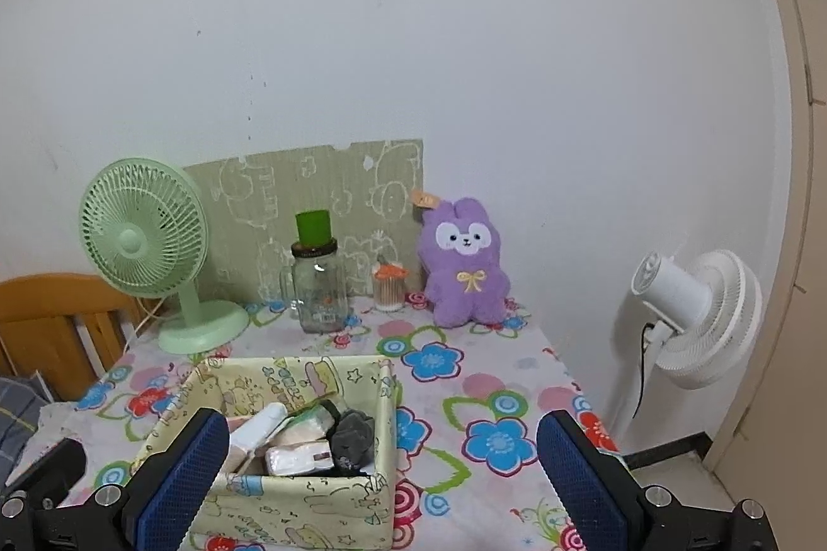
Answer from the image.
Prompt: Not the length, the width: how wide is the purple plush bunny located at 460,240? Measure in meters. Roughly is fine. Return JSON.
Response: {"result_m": 0.12}

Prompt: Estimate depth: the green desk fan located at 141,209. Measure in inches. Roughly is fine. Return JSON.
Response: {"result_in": 17}

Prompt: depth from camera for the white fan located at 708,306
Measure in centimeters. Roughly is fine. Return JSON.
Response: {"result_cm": 53}

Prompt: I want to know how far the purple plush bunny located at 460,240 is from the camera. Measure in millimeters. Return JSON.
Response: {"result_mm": 597}

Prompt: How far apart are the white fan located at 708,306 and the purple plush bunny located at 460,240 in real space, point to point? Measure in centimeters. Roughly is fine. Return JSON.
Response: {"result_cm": 50}

